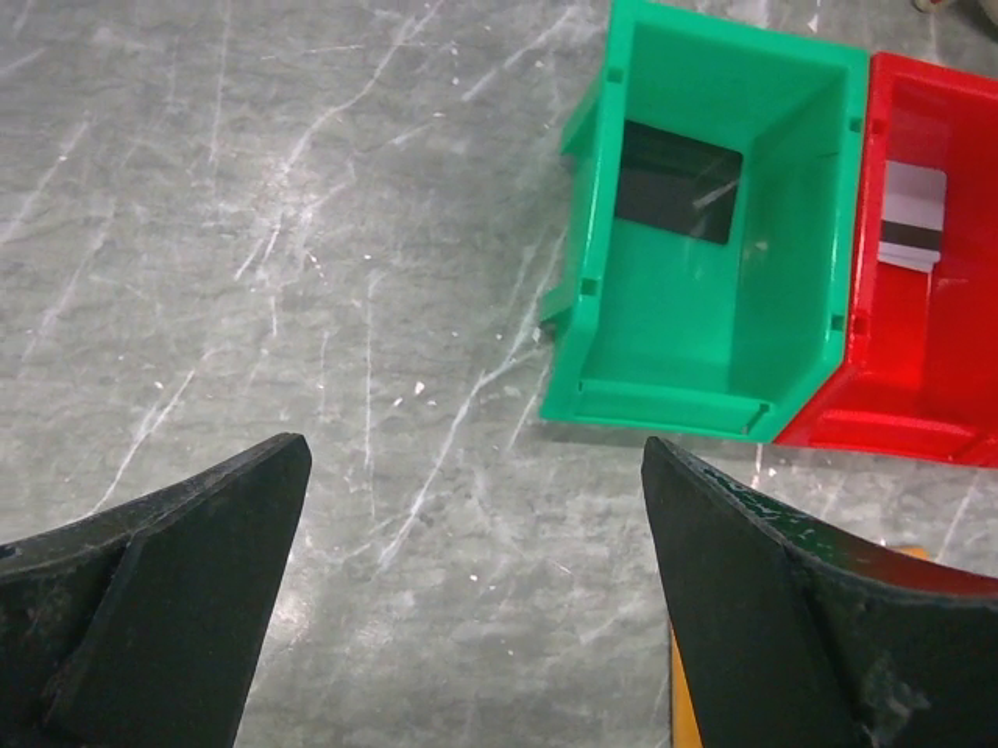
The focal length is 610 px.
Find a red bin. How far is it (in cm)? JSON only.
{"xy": [913, 390], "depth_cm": 35.3}
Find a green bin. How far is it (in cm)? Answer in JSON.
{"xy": [694, 312], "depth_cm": 33.4}
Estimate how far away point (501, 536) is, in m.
0.318
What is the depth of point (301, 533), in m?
0.304
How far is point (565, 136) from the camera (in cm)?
31.4
